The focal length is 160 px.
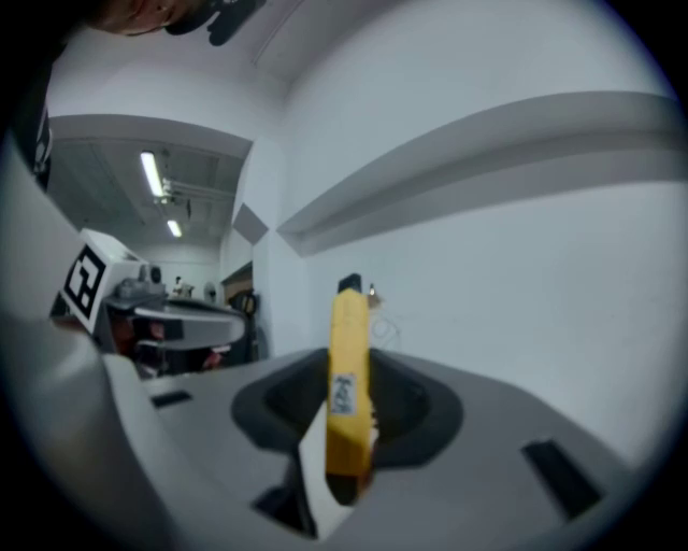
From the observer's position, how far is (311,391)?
3.38 inches

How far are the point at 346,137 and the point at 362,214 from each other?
282 millimetres

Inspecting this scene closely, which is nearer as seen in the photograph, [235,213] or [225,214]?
[235,213]

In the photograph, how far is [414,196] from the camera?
45.8 centimetres

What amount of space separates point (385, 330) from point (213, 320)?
0.33 m

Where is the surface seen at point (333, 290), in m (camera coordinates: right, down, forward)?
(-0.060, 0.079, 0.722)

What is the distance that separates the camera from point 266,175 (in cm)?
78.5

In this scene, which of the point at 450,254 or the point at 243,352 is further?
the point at 243,352

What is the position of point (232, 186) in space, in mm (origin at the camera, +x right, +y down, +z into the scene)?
(-2194, -1647, 2506)

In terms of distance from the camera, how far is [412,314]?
1.528 feet

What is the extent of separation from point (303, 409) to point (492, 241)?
18.75 inches

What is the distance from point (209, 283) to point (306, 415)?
700.1 centimetres

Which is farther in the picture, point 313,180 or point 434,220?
point 313,180

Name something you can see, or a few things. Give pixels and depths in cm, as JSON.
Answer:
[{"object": "knife", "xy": [346, 377], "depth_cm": 10.1}]

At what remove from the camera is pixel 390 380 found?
0.269 feet

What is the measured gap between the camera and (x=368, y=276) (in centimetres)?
58.9

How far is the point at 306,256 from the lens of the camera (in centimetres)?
88.6

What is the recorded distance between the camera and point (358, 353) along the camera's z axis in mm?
107
